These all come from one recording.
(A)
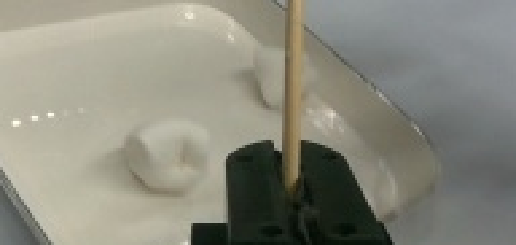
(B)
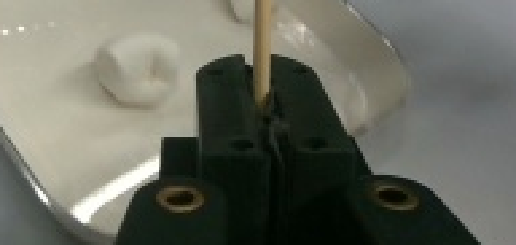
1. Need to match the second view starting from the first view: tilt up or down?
down
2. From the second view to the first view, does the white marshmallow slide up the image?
no
